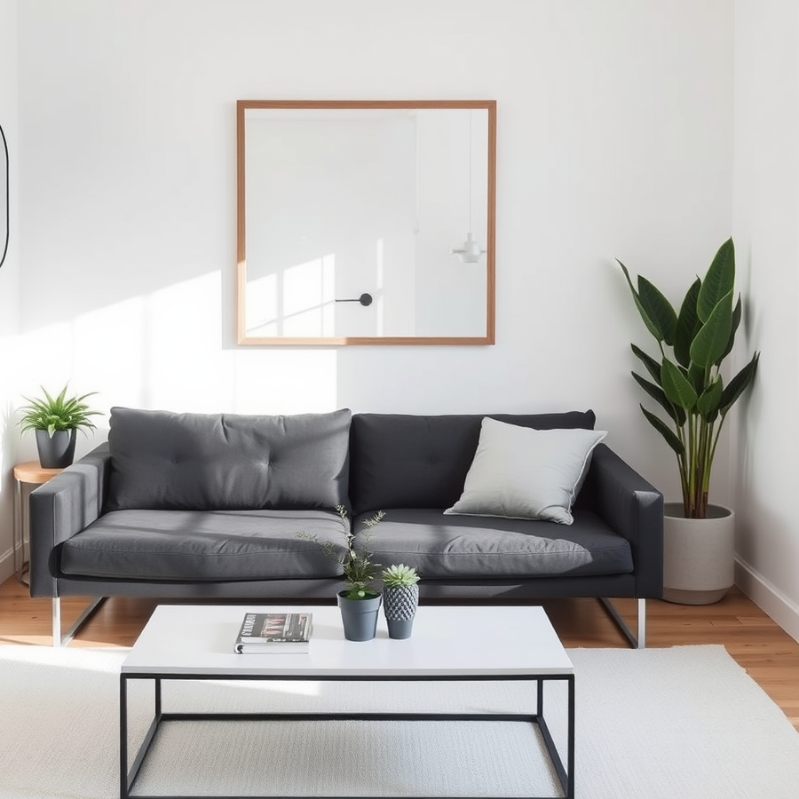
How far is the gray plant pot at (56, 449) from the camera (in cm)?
430.9
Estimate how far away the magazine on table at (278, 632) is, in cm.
282.0
